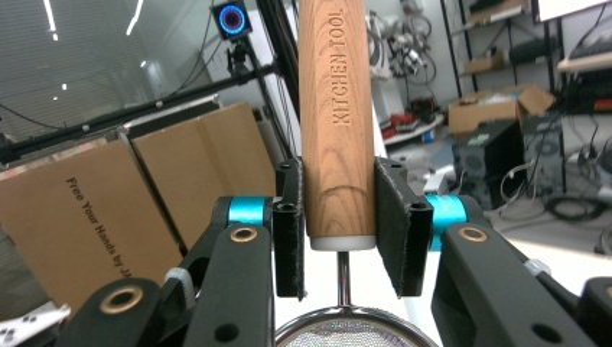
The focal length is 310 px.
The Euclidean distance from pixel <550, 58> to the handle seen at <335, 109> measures 2.99 meters.
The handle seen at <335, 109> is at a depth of 0.10 meters.
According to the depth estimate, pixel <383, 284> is 0.40 meters from the camera.
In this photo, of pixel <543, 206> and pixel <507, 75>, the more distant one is pixel <507, 75>.
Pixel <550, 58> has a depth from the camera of 2.32 meters.
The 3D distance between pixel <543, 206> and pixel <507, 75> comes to 1.59 meters.
